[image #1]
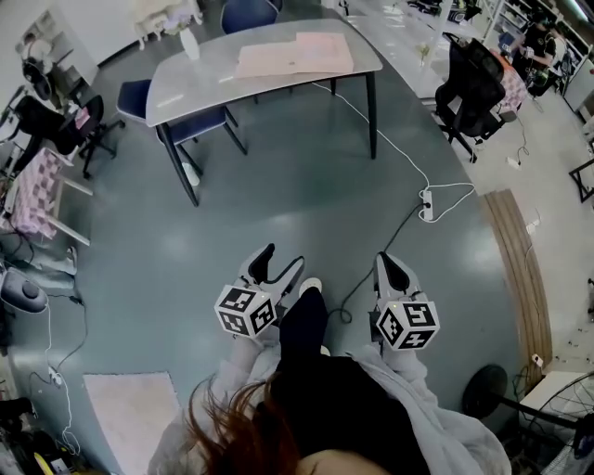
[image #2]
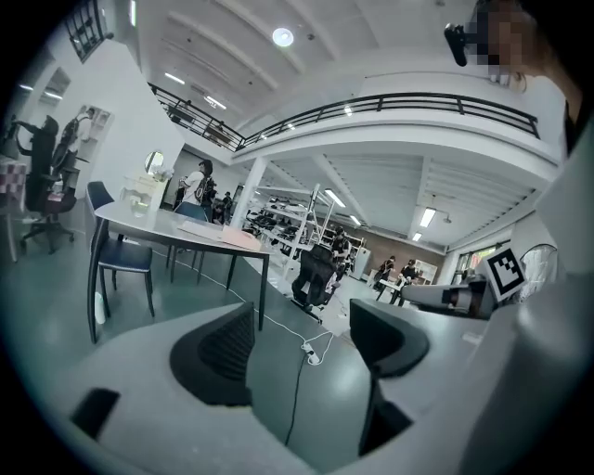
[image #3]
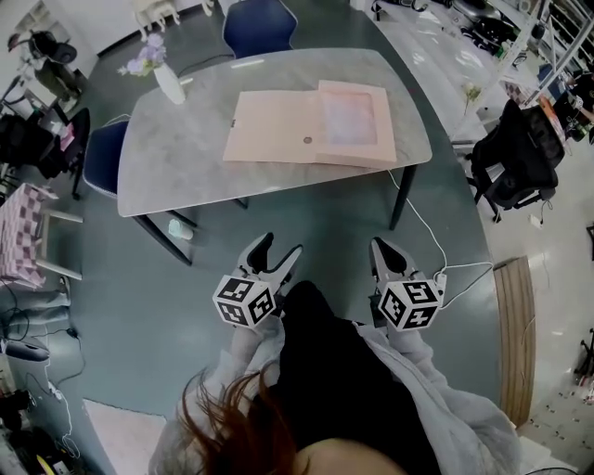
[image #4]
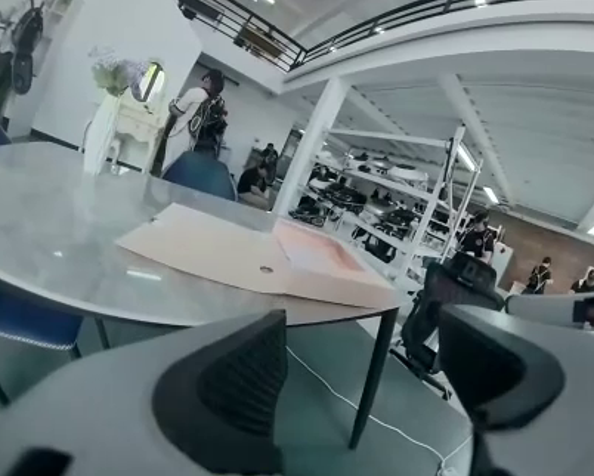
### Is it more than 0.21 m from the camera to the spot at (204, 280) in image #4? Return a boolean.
True

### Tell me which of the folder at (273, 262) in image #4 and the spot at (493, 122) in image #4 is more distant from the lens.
spot at (493, 122) in image #4

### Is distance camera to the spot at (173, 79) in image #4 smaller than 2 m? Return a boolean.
False

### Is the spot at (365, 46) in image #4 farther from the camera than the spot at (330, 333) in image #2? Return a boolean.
True

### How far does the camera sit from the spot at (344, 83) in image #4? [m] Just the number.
2.65

